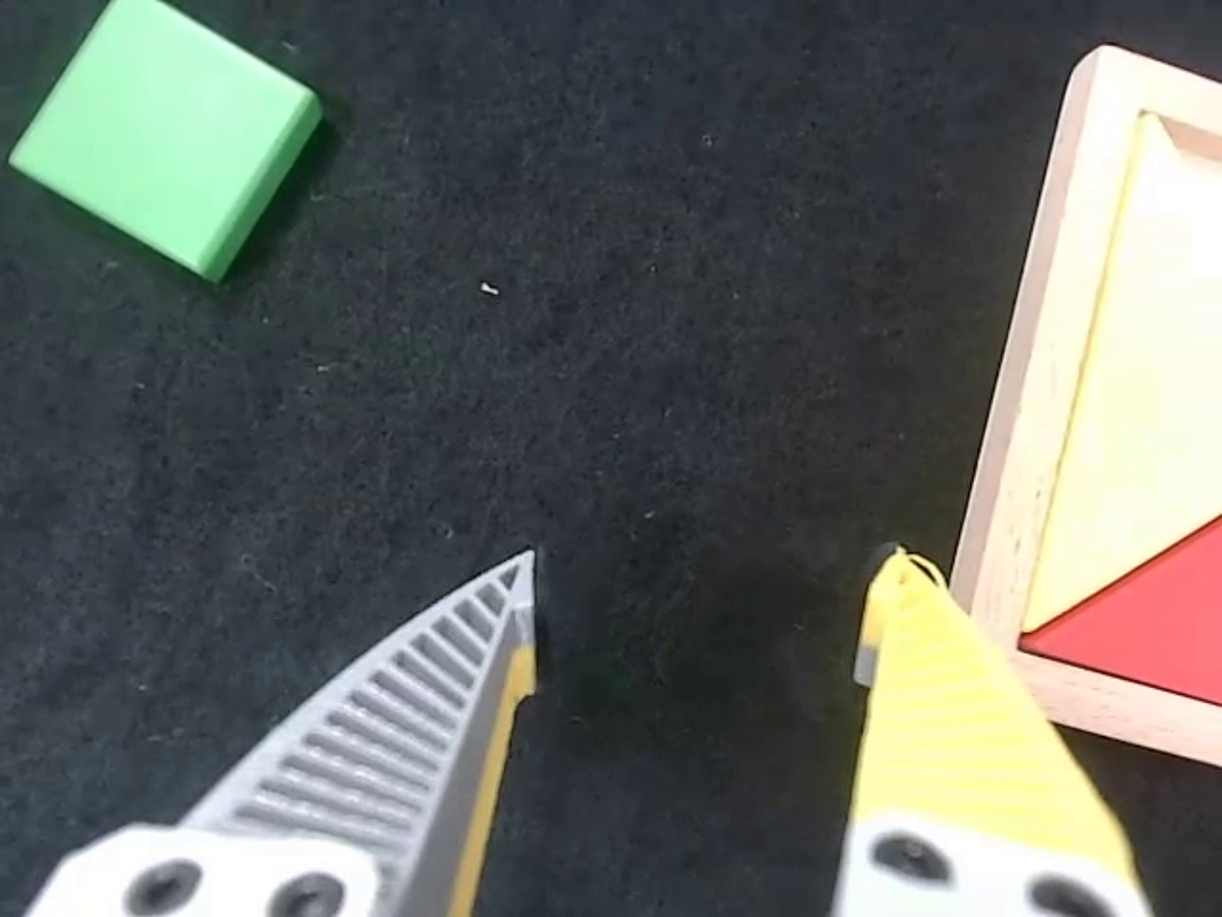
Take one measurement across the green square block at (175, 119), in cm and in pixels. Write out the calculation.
Actual span ~ 3.6 cm
Edge pixels: (113, 225), (223, 39)
Span in pixels = sqrt((223 - 113)**2 + (225 - 39)**2) = 216 px
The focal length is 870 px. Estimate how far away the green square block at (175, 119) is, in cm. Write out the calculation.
Distance from the camera = focal length * actual span / span in pixels = 870 * 3.6 / 216 = 14.5 cm
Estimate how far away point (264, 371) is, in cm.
14.9
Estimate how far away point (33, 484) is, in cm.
14.4
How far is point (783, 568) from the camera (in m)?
0.154
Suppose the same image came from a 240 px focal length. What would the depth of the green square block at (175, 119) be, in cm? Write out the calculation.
Distance from the camera = focal length * actual span / span in pixels = 240 * 3.6 / 216 = 4.0 cm
